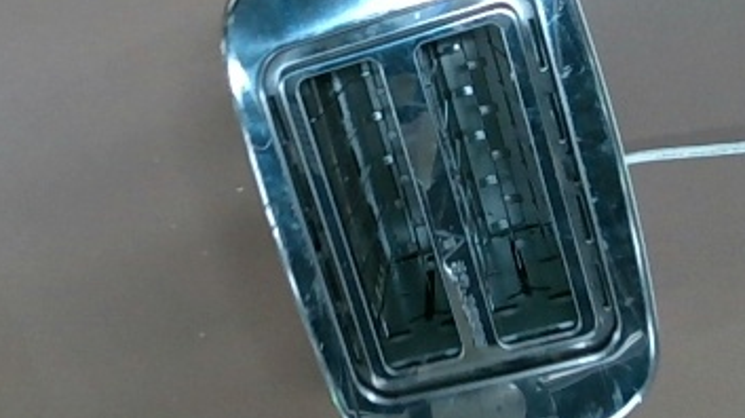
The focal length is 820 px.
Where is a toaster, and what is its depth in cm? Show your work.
Pixel: (440, 176)
Edges: (272, 232), (617, 134)
Size in the image = √((617 − 272)² + (232 − 134)²) = 359 px
Actual size ≈ 15.4 cm
Distance from the camera = focal length × actual size / size in the image = 820 × 15.4 / 359 = 35.2 cm
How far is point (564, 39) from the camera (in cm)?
33.1
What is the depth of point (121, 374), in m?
0.595
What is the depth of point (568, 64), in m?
0.333
